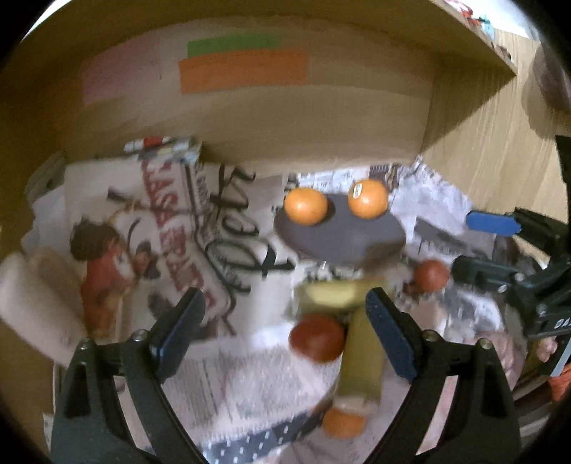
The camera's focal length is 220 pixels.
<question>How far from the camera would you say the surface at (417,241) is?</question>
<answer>Depth: 30.8cm.</answer>
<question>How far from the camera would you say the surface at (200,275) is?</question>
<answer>Depth: 25.5cm.</answer>
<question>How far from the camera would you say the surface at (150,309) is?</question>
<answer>Depth: 21.1cm.</answer>
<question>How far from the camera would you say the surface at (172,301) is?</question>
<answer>Depth: 22.5cm.</answer>
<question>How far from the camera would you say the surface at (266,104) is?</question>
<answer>Depth: 31.6cm.</answer>
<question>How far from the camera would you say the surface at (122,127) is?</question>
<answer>Depth: 25.5cm.</answer>
